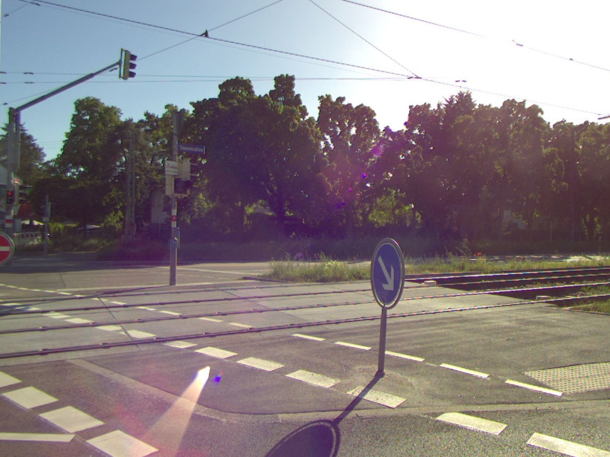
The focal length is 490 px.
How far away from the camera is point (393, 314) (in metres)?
7.77

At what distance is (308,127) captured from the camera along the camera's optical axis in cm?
3258

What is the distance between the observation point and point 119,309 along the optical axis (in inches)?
331

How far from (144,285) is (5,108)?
1285cm

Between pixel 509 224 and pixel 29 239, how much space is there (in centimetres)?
5217

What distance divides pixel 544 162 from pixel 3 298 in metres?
37.5

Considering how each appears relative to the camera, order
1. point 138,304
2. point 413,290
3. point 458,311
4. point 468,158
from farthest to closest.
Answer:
point 468,158, point 413,290, point 138,304, point 458,311

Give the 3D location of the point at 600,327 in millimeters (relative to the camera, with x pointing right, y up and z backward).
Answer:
(4402, -1419, -7147)

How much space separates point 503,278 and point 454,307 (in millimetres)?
6000

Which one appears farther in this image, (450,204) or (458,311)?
(450,204)

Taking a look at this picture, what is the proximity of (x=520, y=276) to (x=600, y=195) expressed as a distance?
3938 cm

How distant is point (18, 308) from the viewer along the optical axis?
8356 millimetres

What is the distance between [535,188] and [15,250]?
4326 cm

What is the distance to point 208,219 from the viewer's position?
48.8 meters

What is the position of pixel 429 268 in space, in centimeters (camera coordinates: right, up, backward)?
(409, -125, -1589)

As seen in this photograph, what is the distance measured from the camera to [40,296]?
9831mm

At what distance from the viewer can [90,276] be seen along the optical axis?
1388 cm

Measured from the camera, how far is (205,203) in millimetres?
48988

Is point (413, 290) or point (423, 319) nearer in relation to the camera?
point (423, 319)

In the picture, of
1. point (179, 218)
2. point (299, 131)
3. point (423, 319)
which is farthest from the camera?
point (179, 218)

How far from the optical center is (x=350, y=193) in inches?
1869

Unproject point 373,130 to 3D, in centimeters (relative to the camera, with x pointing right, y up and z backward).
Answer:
(613, 843, -4329)

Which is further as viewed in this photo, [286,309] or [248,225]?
[248,225]
